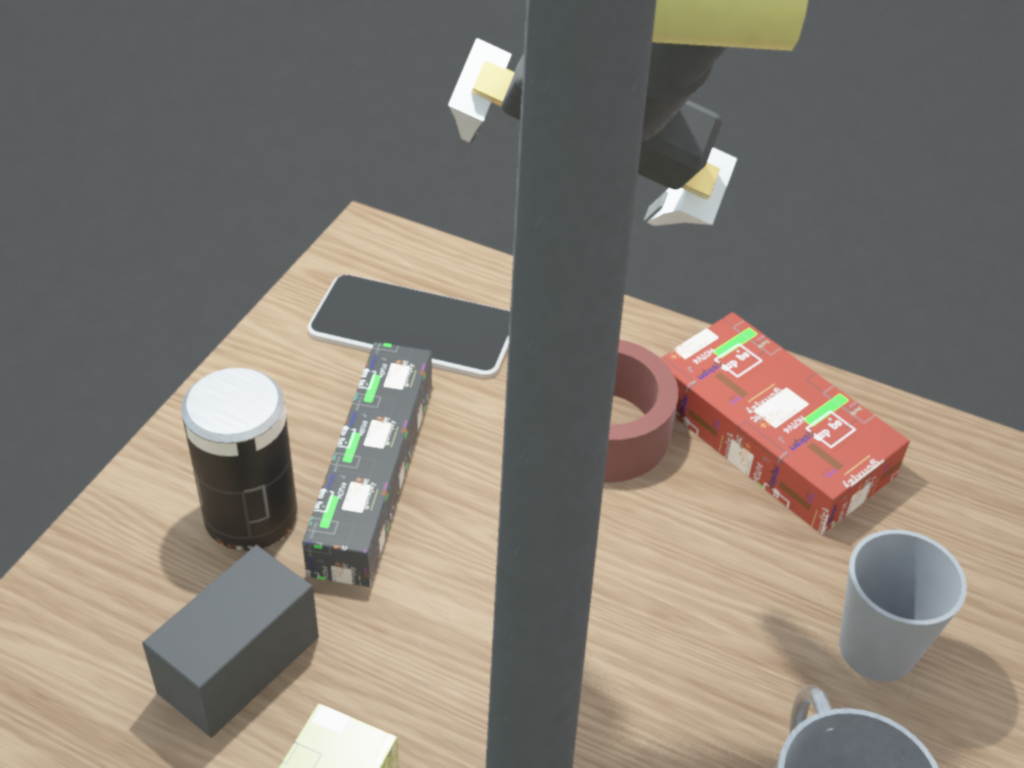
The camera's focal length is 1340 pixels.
<question>I'd like the distance from the camera to the phone at 413,324. Use mm. Reply in plain English.</question>
<answer>1090 mm or so.</answer>
<question>Of point 638,192 and point 388,398, is the latter farther from the camera? Write 1 for yes and 0 for no.</question>
<answer>0</answer>
<question>Give an estimate of the distance between the box at 368,466 and the cup at 903,591. Use mm. Reply in plain English.</question>
<answer>Around 373 mm.</answer>
<question>Would you say the cup at 903,591 is behind point 22,124, depth-wise, from the camera's view? Write 1 for yes and 0 for no.</question>
<answer>0</answer>
<question>Along the viewing direction, how far away is the box at 368,466, in mm? Reply in plain English.</question>
<answer>Depth: 943 mm.</answer>
<question>Can you tell how far point 307,644 is from the camera, in mm? Reply in plain English.</question>
<answer>Its depth is about 881 mm.</answer>
